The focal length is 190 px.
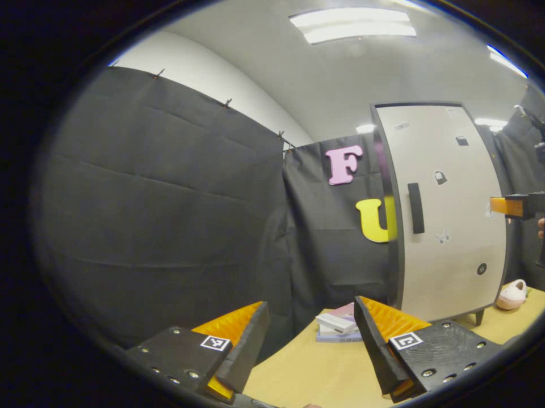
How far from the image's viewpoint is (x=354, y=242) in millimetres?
1047

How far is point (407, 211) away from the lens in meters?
0.396

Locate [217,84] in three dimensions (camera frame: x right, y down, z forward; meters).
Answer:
(-0.677, -1.434, 1.490)

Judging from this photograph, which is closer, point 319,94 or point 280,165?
point 280,165

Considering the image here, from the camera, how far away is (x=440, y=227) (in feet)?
1.104

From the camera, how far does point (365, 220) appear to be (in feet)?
3.551

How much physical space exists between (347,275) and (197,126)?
4.420 ft

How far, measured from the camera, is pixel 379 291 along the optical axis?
82.9 centimetres

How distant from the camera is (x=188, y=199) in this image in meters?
0.802

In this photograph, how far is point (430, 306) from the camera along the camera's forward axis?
0.295 meters

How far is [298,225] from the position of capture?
4.191 feet

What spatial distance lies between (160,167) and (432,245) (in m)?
1.061

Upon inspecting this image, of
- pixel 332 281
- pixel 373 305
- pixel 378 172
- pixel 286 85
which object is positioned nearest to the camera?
pixel 373 305

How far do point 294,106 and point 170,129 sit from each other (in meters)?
2.510

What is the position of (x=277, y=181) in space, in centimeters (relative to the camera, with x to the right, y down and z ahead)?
(4.0, -20.0, 142.1)

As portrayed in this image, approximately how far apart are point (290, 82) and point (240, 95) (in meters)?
0.819

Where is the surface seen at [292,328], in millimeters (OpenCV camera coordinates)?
(88, 985, 984)

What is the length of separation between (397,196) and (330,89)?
8.521ft

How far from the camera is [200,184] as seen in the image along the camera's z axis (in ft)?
2.844

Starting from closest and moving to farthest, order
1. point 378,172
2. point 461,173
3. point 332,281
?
point 461,173 → point 332,281 → point 378,172

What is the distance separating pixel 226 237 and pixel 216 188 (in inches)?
11.66

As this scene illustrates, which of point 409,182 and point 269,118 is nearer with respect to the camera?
point 409,182
